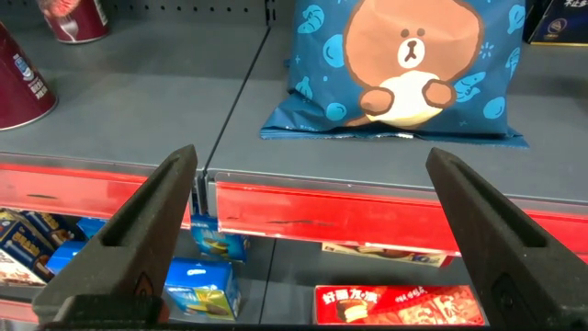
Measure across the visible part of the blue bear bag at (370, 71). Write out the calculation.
True size ≈ 15.9 cm
Endpoints: (290, 71), (514, 73)
Size in the image = √((514 - 290)² + (73 - 71)²) = 224 px
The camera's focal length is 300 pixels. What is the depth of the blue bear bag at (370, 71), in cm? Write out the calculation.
Depth = focal length · true size / size in the image = 300 · 15.9 / 224 = 21.3 cm
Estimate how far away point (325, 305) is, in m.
0.46
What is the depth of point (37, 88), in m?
0.27
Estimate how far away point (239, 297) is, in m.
0.52
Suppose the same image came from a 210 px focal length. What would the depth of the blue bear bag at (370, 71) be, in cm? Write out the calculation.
Depth = focal length · true size / size in the image = 210 · 15.9 / 224 = 14.9 cm
